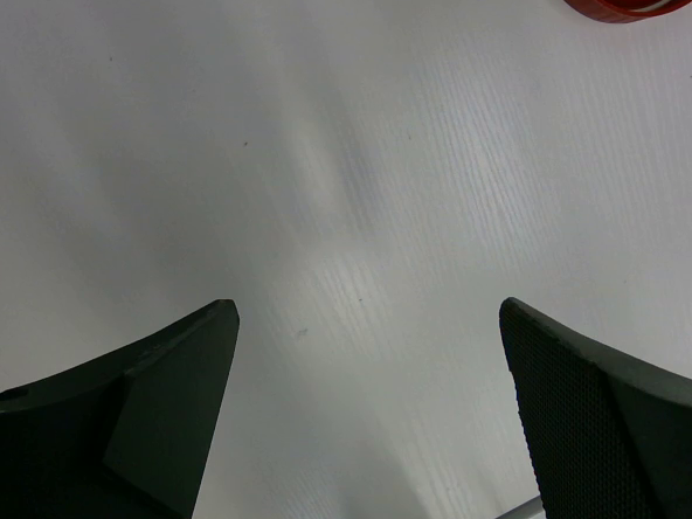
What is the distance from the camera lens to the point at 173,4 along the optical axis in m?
0.209

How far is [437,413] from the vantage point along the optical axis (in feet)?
0.947

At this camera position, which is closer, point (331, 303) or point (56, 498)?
point (56, 498)

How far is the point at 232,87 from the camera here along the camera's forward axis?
222 mm

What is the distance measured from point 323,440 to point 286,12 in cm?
23.7

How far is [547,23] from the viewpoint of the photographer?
0.791ft

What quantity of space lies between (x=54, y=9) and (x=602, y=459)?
0.850ft

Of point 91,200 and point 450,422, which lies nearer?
point 91,200

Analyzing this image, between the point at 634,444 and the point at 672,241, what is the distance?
0.278 m

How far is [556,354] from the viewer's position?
0.102m

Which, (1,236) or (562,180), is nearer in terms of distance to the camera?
(1,236)

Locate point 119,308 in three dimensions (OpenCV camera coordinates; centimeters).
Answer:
(-11.7, 2.5, 23.9)

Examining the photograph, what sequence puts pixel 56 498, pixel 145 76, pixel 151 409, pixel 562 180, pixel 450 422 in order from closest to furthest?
pixel 56 498
pixel 151 409
pixel 145 76
pixel 562 180
pixel 450 422

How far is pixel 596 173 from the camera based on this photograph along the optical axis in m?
0.268

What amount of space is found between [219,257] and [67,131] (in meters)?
0.091

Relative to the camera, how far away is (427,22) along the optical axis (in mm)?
230

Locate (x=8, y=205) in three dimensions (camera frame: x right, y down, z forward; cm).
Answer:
(-15.9, -2.6, 21.8)

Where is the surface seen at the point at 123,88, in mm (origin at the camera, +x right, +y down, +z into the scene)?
(-104, -80, 214)

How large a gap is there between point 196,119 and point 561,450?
0.673 feet

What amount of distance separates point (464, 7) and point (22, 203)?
23.9 centimetres

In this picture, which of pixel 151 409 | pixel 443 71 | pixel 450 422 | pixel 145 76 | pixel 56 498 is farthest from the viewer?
pixel 450 422

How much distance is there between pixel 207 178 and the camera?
0.231m

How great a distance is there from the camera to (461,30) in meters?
0.234
